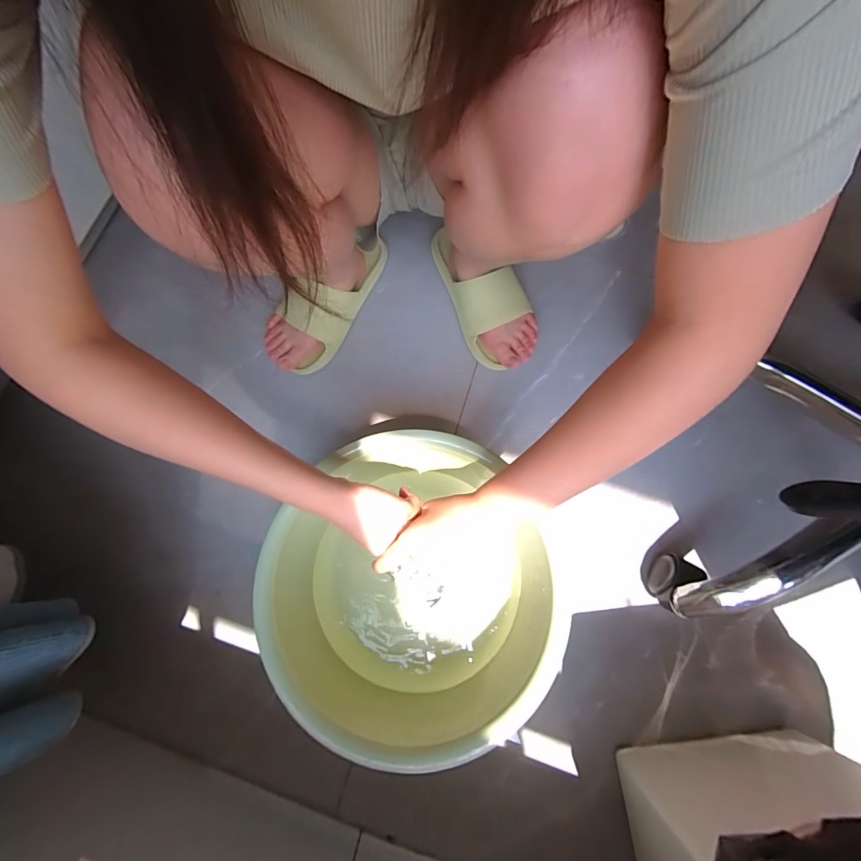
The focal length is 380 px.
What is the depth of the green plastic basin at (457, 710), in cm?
43.5
